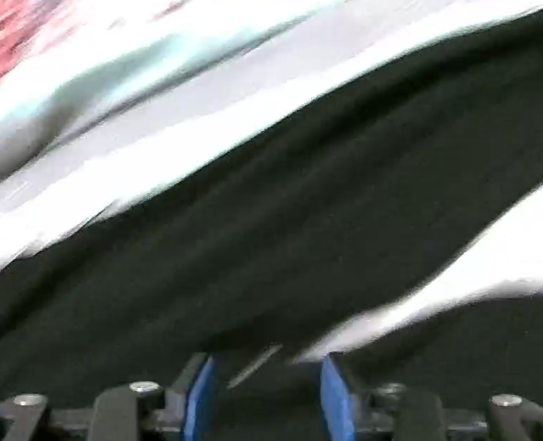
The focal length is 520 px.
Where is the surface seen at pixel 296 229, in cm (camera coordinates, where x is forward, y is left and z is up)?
(33.0, -1.6, -0.5)

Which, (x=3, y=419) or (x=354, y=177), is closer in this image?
(x=3, y=419)

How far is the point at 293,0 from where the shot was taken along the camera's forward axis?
541 millimetres

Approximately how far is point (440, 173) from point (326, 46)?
0.785ft

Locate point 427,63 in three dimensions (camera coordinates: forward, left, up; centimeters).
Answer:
(36.4, -11.4, 11.5)

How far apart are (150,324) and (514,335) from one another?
224mm

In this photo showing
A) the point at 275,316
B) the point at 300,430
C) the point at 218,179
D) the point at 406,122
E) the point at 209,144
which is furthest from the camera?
the point at 209,144

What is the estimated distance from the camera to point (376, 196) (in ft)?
1.03

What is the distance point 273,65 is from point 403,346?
1.210ft

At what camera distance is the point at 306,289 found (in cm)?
29.2

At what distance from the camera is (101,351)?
1.110 feet

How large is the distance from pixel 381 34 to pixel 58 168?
17.38 inches

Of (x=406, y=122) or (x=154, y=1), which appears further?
(x=154, y=1)

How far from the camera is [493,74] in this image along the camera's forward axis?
13.21 inches

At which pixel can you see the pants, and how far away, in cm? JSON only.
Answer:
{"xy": [347, 177], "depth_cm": 33.6}

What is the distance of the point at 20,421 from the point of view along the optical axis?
7.7 centimetres

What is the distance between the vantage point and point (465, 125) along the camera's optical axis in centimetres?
31.6

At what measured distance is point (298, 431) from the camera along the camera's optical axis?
0.22m
